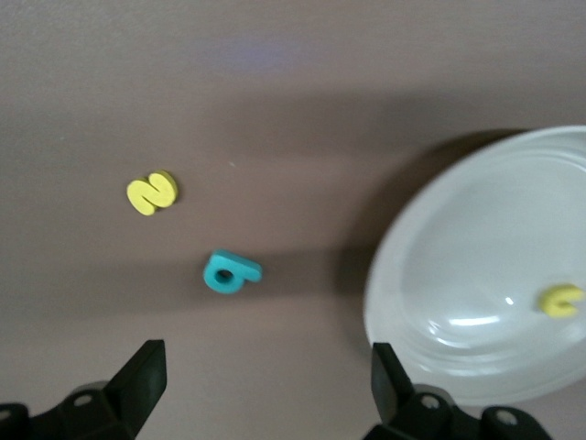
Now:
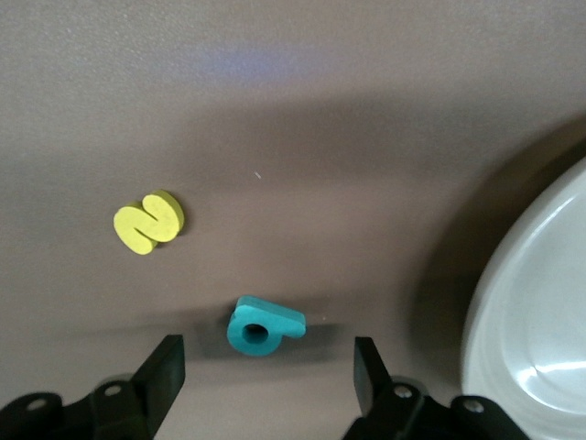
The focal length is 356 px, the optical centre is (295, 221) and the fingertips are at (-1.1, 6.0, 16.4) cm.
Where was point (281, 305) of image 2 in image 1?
[245, 258]
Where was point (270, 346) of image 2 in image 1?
[235, 286]
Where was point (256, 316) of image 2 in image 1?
[226, 264]
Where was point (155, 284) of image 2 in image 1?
[153, 237]
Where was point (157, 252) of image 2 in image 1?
[157, 214]
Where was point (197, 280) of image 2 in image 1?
[184, 235]
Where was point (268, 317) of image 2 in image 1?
[235, 265]
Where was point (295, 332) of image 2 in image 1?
[253, 277]
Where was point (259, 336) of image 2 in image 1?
[227, 278]
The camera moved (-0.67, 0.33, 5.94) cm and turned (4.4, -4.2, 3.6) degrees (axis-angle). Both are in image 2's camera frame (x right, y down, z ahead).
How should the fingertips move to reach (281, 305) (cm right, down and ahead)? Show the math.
Same point in image 1: (245, 258)
Lens distortion: small
Corrected for the turn = (245, 258) rotated by (-4.4, 4.2, -3.6) degrees = (274, 288)
Shift in y = 288 - 305 = -17 px
Pixels from centre = 288 - 221 = 67 px
Depth = (focal length × move down - pixels from centre × move ahead) / shift = (356 × 0.33 - 67 × 5.94) / (-17) = (117.48 - 397.98) / (-17) = -280.5 / (-17) = 16.5 cm
Right of the camera = (x - centre x) × depth / focal length = (281 - 295) × 16.5 / 356 = -0.6 cm
Down from the camera = (y - centre y) × depth / focal length = (305 - 221) × 16.5 / 356 = 3.9 cm
From the fingertips = (right, down, depth) - fingertips = (-0.6, 3.9, 16.5) - (-1.1, 6.0, 16.4) = (0.5, -2.1, 0.1) cm
Between the fingers? no
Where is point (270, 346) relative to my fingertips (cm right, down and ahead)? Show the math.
Same point in image 1: (235, 286)
Lens distortion: small
Corrected for the turn = (235, 286) rotated by (-4.4, 4.2, -3.6) degrees = (266, 317)
Shift in y = 317 - 346 = -29 px
Pixels from centre = 317 - 221 = 96 px
Depth = (focal length × move down - pixels from centre × move ahead) / shift = (356 × 0.33 - 96 × 5.94) / (-29) = (117.48 - 570.24) / (-29) = -452.76 / (-29) = 15.6 cm
Right of the camera = (x - centre x) × depth / focal length = (270 - 295) × 15.6 / 356 = -1.1 cm
Down from the camera = (y - centre y) × depth / focal length = (346 - 221) × 15.6 / 356 = 5.5 cm
From the fingertips = (right, down, depth) - fingertips = (-1.1, 5.5, 15.6) - (-1.1, 6.0, 16.4) = (0.0, -0.5, -0.8) cm
Between the fingers? yes
